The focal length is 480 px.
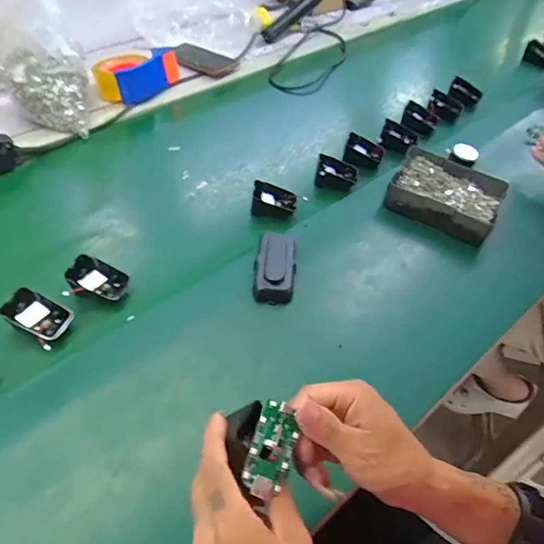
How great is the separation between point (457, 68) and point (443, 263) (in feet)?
3.580

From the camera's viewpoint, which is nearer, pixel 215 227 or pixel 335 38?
pixel 215 227

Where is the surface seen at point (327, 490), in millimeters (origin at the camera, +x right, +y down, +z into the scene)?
(40, 156, 341)

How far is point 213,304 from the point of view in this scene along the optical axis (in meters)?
0.624

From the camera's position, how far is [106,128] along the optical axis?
0.857 meters

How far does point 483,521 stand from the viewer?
1.165 ft

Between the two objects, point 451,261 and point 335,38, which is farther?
point 335,38

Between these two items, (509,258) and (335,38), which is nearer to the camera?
(509,258)

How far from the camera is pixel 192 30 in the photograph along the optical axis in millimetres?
1115

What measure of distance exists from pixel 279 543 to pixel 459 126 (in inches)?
33.45

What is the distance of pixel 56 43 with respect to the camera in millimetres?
720

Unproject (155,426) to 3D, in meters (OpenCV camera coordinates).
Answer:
(-0.122, 0.162, 0.504)

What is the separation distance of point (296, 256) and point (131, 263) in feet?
1.018

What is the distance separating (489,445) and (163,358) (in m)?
0.913

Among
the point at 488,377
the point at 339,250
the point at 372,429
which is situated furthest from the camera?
the point at 488,377

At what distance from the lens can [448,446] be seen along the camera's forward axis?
113.9cm

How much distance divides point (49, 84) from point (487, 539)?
0.843 m

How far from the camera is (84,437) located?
0.478 m

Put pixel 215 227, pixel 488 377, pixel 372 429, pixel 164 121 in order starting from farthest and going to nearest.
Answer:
pixel 488 377 → pixel 164 121 → pixel 215 227 → pixel 372 429

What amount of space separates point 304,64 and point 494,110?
0.407 m

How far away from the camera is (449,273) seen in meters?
0.662

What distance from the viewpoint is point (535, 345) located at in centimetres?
83.4

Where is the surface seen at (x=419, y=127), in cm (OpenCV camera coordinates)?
(27.0, -26.3, 86.7)
